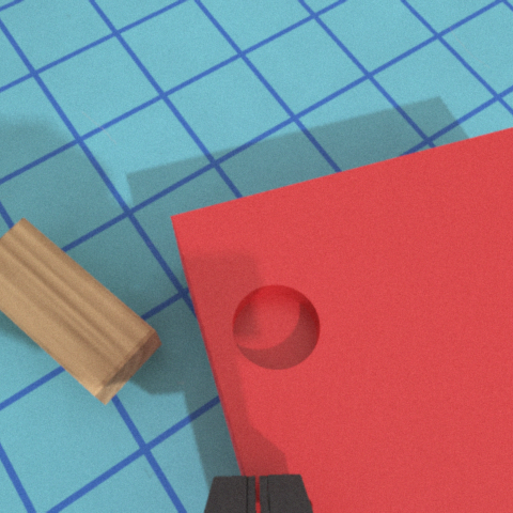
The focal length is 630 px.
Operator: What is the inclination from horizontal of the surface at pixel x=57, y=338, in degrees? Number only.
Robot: 0
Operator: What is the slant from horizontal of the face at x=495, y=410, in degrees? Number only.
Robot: 0
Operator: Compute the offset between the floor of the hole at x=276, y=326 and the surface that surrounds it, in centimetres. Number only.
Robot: 1.0
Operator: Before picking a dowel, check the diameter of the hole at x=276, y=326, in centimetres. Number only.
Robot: 2.7
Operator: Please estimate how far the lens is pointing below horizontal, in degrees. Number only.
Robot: 68
